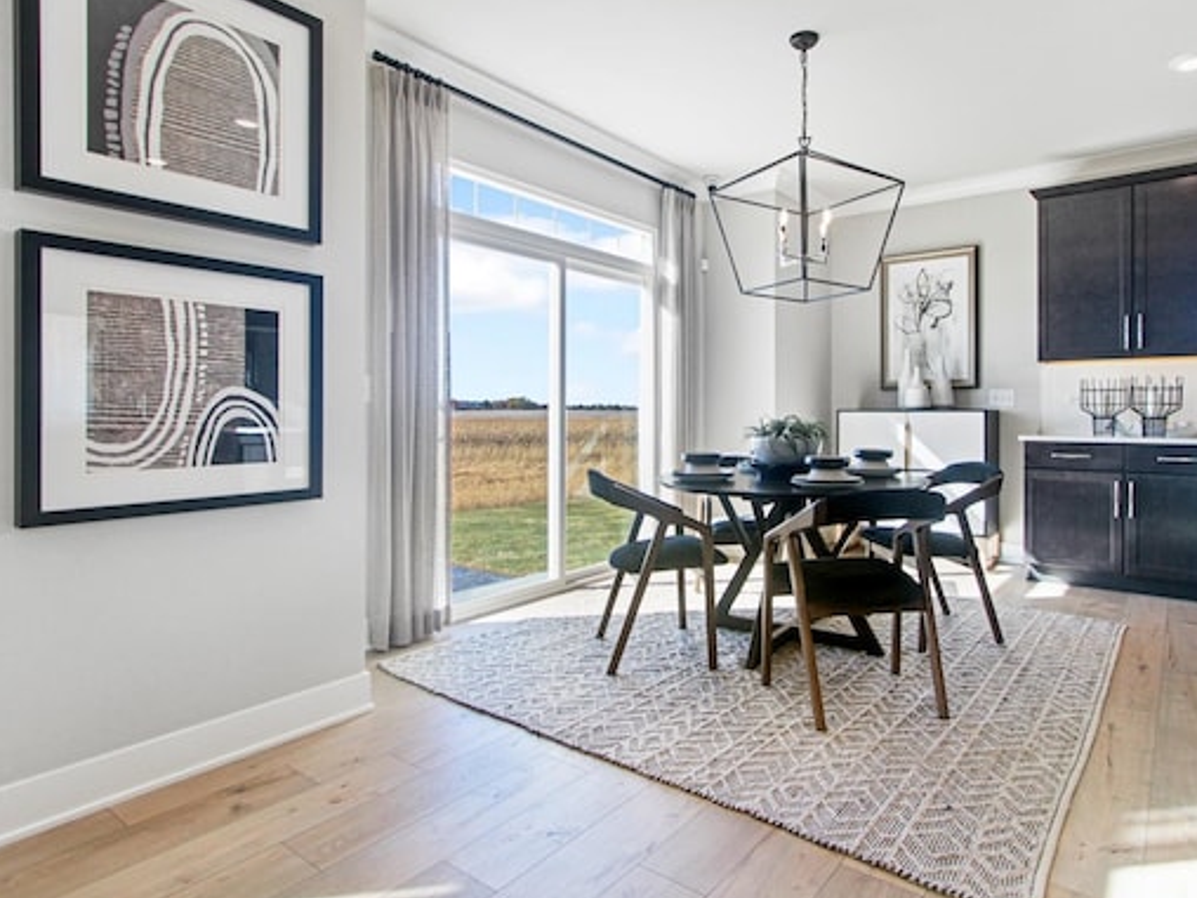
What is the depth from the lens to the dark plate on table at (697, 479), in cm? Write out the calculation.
Edge pixels: (668, 478), (734, 480)
Actual span across the line of sight ≈ 29.0 cm
Span in the image = √((734 - 668)² + (480 - 478)²) = 66 px
Focal length ≈ 710 px
Distance from the camera = focal length · actual span / span in the image = 710 · 29.0 / 66 = 312.0 cm
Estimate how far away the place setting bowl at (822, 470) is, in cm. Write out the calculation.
Edge pixels: (791, 477), (860, 477)
Actual span across the line of sight ≈ 28.3 cm
Span in the image = 860 - 791 = 69 px
Distance from the camera = focal length · actual span / span in the image = 710 · 28.3 / 69 = 291.2 cm
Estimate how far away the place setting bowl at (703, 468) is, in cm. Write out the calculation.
Edge pixels: (671, 473), (735, 473)
Actual span across the line of sight ≈ 30.0 cm
Span in the image = 735 - 671 = 64 px
Distance from the camera = focal length · actual span / span in the image = 710 · 30.0 / 64 = 332.8 cm
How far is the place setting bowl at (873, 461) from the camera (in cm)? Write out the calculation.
Edge pixels: (848, 466), (896, 466)
Actual span across the line of sight ≈ 23.4 cm
Span in the image = 896 - 848 = 48 px
Distance from the camera = focal length · actual span / span in the image = 710 · 23.4 / 48 = 346.1 cm
